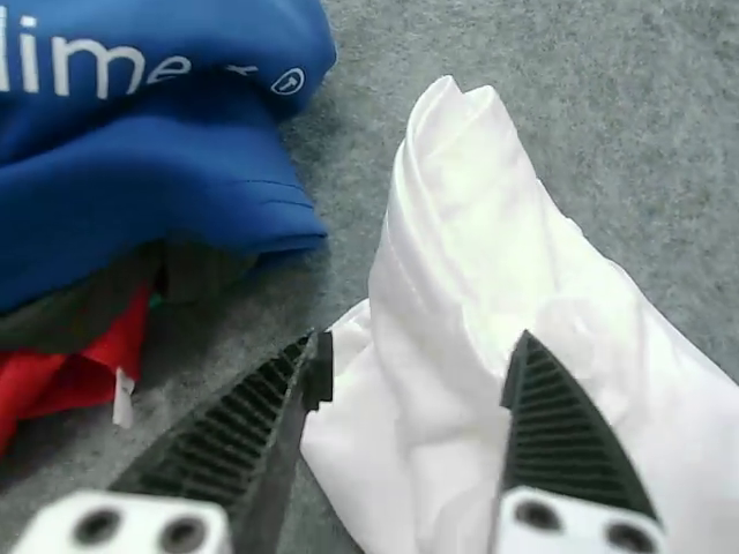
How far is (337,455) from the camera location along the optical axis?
6.63 inches

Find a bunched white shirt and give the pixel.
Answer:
[485,289]

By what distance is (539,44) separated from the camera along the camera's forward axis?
21.2 centimetres

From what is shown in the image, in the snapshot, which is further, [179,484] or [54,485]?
[54,485]

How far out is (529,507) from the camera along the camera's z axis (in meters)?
0.08

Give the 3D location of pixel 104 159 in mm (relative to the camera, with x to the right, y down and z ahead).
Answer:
(-62, -26, 126)

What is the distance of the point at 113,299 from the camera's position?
151 millimetres

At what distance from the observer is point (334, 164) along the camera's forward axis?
202mm

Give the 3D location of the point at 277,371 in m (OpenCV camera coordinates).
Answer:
(-0.018, 0.021, 0.110)

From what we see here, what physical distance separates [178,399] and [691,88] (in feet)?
0.75

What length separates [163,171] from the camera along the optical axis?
0.436 ft

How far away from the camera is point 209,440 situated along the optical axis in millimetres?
90

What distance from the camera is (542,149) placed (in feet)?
0.67

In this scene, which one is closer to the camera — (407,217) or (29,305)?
(29,305)

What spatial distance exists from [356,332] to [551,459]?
0.324ft

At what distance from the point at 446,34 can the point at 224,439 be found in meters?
0.18

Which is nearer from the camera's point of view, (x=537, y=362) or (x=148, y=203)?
(x=537, y=362)

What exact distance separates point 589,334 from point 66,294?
0.506 ft
